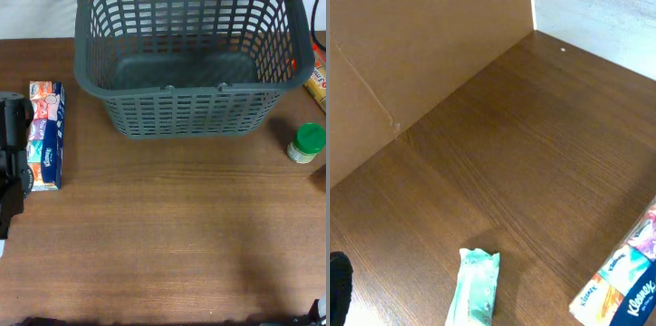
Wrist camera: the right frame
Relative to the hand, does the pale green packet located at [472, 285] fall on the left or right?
Left, I think.
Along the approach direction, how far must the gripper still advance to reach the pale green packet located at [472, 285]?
Approximately 207 mm.
